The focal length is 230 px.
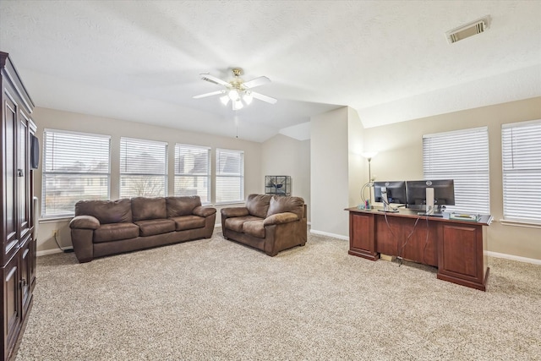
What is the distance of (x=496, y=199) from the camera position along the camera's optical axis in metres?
3.76

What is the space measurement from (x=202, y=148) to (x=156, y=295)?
13.7 ft

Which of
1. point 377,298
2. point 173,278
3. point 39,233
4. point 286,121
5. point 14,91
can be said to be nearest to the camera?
point 14,91

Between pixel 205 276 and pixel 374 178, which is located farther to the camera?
pixel 374 178

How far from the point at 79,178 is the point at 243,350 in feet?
14.8

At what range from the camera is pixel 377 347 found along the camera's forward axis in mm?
1715

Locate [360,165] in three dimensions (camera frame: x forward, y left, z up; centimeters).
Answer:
(509, -202, 34)

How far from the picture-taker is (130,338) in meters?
1.80

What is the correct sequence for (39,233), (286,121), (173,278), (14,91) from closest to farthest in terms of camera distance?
(14,91), (173,278), (39,233), (286,121)

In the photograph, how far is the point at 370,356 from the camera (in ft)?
5.31

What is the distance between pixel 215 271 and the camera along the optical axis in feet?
10.3

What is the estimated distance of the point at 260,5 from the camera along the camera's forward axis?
6.62 feet

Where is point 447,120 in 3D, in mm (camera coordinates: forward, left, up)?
(4211, -3290, 1115)

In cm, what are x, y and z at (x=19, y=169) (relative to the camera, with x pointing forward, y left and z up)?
(193, 214, 9)

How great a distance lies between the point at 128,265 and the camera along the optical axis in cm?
337

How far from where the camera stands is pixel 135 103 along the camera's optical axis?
4367 millimetres

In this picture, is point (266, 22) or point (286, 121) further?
point (286, 121)

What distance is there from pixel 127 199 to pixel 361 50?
4.74 meters

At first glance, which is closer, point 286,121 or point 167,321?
point 167,321

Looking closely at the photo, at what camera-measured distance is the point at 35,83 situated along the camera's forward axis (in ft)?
11.2

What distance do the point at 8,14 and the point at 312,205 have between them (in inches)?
203

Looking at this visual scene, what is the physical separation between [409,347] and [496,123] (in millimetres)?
4024

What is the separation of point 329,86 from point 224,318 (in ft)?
11.7
